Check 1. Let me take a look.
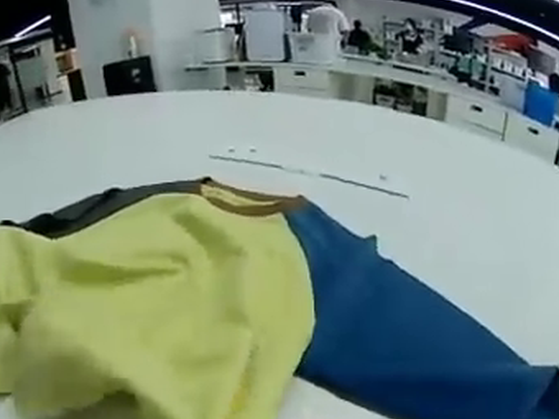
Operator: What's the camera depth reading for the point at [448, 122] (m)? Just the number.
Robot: 2.01
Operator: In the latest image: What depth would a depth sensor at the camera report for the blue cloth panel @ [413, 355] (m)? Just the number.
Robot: 0.20
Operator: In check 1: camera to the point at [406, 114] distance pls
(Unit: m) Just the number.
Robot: 0.93
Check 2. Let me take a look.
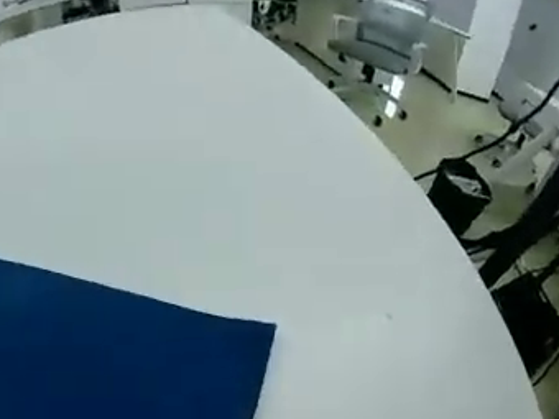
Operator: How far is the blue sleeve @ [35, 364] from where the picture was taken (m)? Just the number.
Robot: 0.12
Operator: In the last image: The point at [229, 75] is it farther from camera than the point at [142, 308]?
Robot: yes
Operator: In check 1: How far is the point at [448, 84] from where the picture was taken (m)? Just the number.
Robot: 2.40
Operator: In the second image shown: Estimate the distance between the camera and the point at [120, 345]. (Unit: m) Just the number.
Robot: 0.14
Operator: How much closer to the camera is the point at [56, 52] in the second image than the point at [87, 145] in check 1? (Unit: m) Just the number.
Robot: 0.15
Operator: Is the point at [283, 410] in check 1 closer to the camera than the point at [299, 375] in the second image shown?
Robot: no
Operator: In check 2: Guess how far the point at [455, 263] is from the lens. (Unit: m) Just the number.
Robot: 0.23
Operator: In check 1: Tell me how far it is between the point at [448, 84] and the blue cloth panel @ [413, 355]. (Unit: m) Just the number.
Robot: 2.77
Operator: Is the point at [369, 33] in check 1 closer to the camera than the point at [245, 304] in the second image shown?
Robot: no
